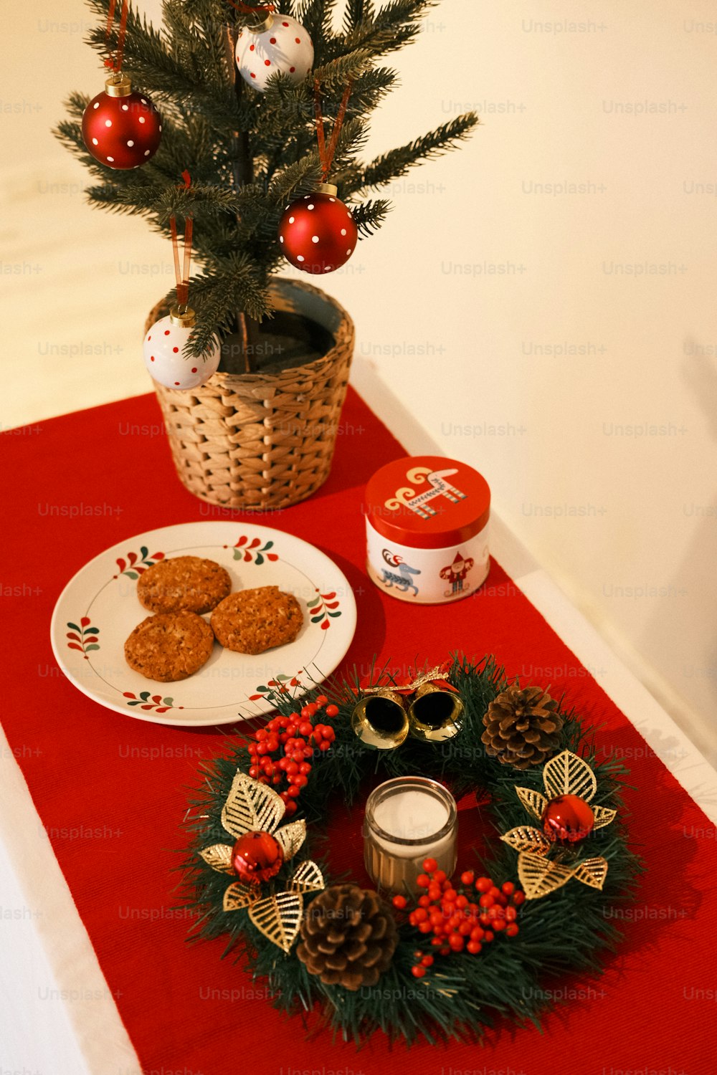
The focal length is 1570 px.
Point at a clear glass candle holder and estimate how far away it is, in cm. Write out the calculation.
Location: (409, 832)
Edge pixels: (389, 892), (426, 777)
Size in the image = sqrt((426 - 389)^2 + (892 - 777)^2) = 121 px
Actual size: about 7.2 cm
Depth = focal length * actual size / size in the image = 1570 * 7.2 / 121 = 93.4 cm
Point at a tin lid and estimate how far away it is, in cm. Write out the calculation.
Location: (426, 501)
Edge pixels: (366, 500), (489, 503)
Size in the image = sqrt((489 - 366)^2 + (503 - 500)^2) = 123 px
Actual size: about 8.9 cm
Depth = focal length * actual size / size in the image = 1570 * 8.9 / 123 = 113.6 cm
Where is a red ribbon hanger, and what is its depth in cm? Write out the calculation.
Location: (187, 253)
Edge pixels: (181, 312), (184, 171)
Size in the image = sqrt((184 - 181)^2 + (312 - 171)^2) = 141 px
Actual size: about 9.7 cm
Depth = focal length * actual size / size in the image = 1570 * 9.7 / 141 = 108.0 cm
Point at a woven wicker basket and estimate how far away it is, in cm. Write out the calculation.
Location: (264, 417)
Edge pixels: (200, 497), (346, 314)
Size in the image = sqrt((346 - 200)^2 + (497 - 314)^2) = 234 px
Actual size: about 17.7 cm
Depth = focal length * actual size / size in the image = 1570 * 17.7 / 234 = 118.8 cm
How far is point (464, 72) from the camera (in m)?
1.53
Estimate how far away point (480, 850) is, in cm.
98.3
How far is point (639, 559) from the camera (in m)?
1.55
